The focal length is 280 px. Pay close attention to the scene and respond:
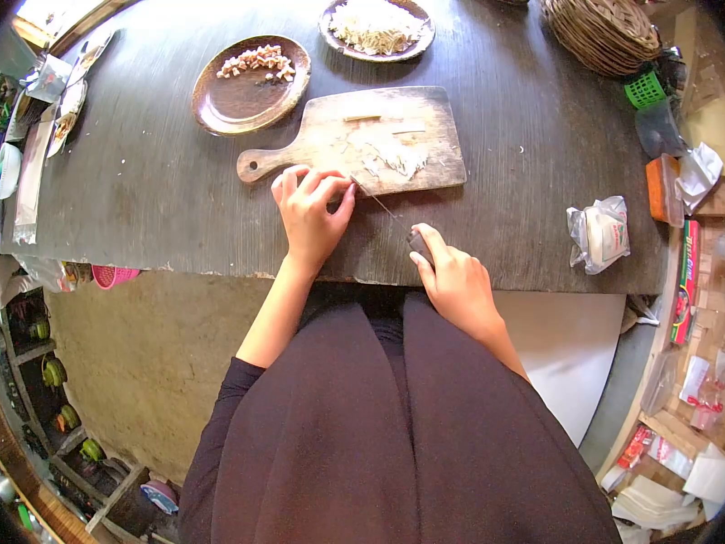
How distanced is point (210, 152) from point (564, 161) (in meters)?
0.604

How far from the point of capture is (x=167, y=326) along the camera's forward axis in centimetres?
142.0

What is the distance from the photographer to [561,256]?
399 mm

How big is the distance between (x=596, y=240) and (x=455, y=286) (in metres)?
0.347

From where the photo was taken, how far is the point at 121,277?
1169 mm

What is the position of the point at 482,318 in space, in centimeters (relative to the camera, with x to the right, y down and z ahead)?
(13.2, 5.1, 28.5)

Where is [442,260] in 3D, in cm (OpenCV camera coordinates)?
(8.8, -1.3, 30.1)

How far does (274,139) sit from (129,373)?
2107 millimetres

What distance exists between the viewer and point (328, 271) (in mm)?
394

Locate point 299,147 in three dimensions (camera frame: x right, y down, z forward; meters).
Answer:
(-0.087, -0.171, 0.353)

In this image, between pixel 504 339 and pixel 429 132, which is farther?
pixel 429 132

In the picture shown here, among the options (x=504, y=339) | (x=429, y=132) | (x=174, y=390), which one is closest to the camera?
(x=504, y=339)

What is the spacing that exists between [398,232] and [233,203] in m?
0.243

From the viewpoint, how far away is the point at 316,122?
13.67 inches

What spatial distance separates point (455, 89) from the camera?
0.362 metres

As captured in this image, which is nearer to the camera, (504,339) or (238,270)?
(504,339)

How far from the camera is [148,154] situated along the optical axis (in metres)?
0.357

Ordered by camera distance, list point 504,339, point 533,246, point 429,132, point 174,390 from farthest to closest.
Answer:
point 174,390 > point 533,246 > point 429,132 > point 504,339

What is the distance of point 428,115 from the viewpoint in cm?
35.4

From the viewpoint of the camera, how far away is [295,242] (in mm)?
339

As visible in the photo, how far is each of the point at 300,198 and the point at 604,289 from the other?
2.015ft

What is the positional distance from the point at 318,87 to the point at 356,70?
67mm

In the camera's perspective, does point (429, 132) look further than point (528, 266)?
No
